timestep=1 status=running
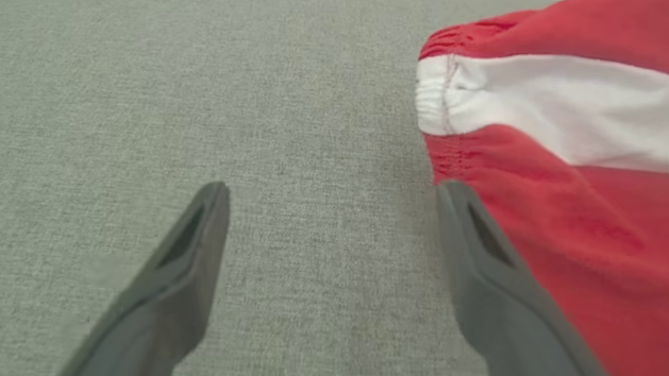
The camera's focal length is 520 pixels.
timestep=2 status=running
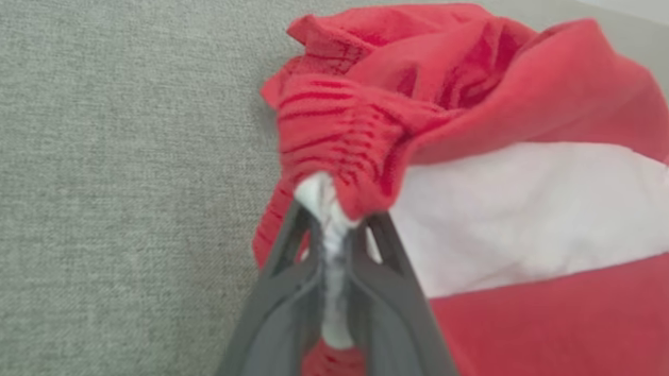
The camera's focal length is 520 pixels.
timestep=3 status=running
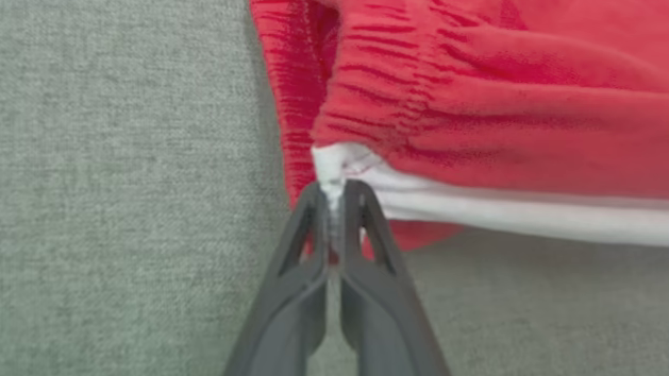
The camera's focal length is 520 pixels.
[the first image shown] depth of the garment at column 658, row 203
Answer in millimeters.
163 mm

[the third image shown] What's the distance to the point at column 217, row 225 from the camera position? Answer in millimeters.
123 mm

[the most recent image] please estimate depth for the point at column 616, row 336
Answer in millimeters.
150 mm

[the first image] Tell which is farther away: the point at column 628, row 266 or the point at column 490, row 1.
the point at column 490, row 1

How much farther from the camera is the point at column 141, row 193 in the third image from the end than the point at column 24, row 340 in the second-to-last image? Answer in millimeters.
87 mm

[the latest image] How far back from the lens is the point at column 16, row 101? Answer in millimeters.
119 mm

